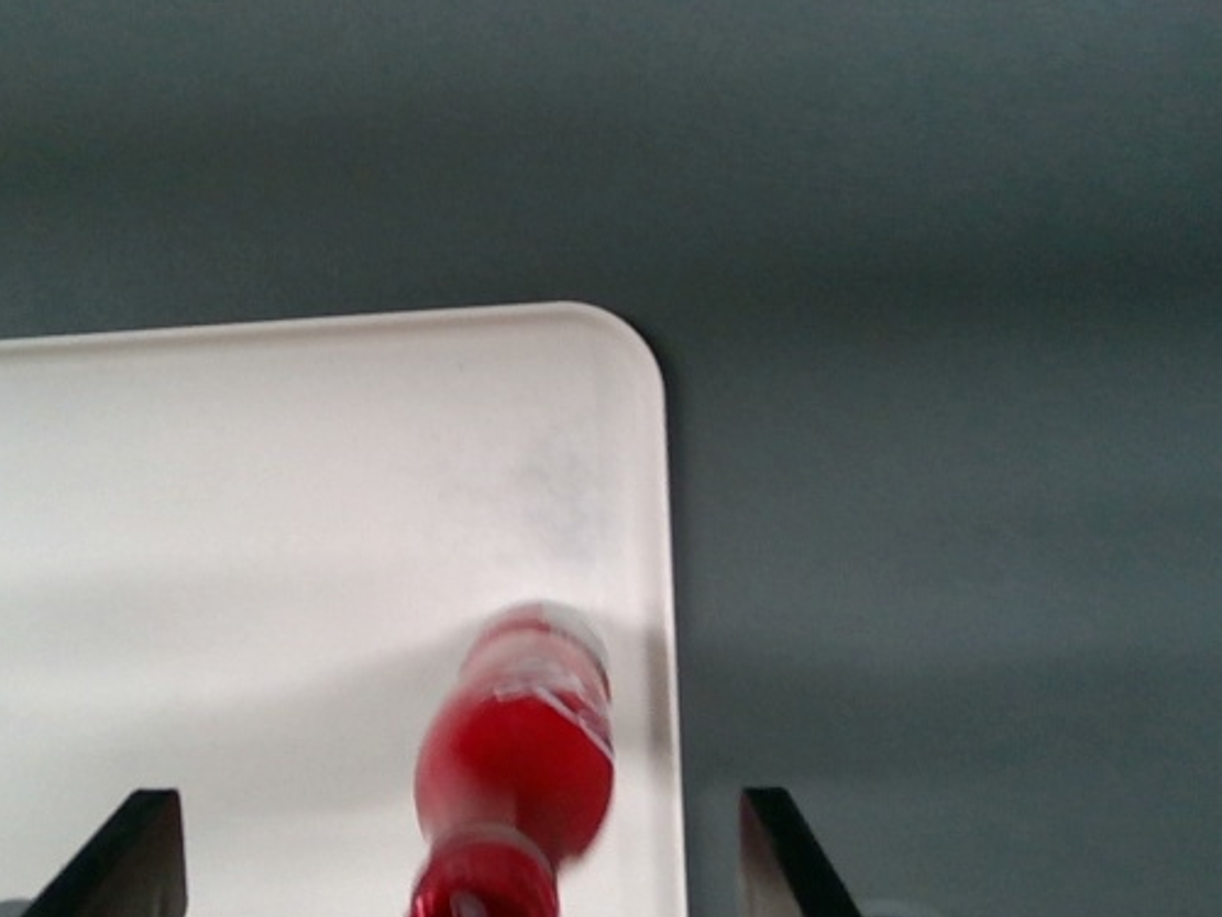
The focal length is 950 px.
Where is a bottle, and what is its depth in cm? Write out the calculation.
Position in the image: (516, 749)
Edges: (416, 799), (604, 813)
Size in the image = √((604 - 416)² + (813 - 799)²) = 189 px
Actual size ≈ 4.7 cm
Distance = focal length × actual size / size in the image = 950 × 4.7 / 189 = 23.6 cm
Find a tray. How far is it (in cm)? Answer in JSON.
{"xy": [40, 578], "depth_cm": 36.1}
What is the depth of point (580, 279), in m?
0.34
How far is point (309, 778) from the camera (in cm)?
35.9
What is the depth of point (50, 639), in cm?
36.2
